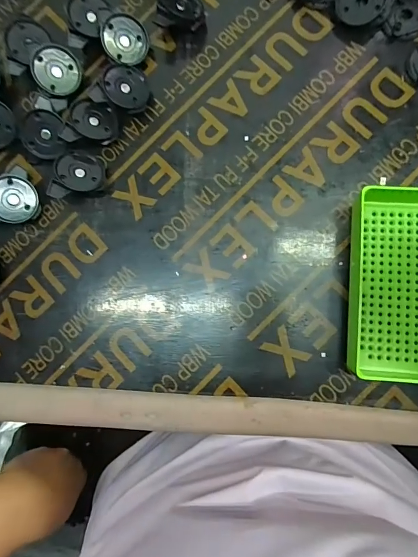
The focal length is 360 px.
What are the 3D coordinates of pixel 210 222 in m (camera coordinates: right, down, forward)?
(0.002, -0.051, 0.328)

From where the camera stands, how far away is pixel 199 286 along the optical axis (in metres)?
0.32

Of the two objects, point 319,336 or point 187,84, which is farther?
point 187,84

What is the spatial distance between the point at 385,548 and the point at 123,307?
247 mm

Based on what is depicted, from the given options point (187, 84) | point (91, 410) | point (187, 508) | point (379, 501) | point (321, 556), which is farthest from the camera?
point (187, 84)

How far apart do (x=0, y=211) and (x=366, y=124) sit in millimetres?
341

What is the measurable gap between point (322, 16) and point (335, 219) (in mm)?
197

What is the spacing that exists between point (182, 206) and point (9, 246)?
17.2 cm

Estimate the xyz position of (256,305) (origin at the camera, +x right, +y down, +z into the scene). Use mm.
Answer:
(42, 24, 315)

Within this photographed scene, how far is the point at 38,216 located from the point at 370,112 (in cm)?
32.2

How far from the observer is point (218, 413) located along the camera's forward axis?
0.30m

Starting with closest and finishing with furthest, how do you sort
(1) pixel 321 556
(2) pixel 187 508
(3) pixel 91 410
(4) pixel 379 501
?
(1) pixel 321 556, (2) pixel 187 508, (4) pixel 379 501, (3) pixel 91 410

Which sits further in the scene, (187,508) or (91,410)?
(91,410)

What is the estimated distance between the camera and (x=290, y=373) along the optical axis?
1.007 ft

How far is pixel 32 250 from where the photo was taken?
342mm

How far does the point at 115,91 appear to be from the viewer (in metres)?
0.32

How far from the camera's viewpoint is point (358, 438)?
0.29m

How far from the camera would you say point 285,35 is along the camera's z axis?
13.34 inches

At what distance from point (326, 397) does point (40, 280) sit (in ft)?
0.91

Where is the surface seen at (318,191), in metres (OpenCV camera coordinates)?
(0.098, -0.078, 0.320)

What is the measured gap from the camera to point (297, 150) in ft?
1.07

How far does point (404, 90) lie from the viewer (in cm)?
32.2
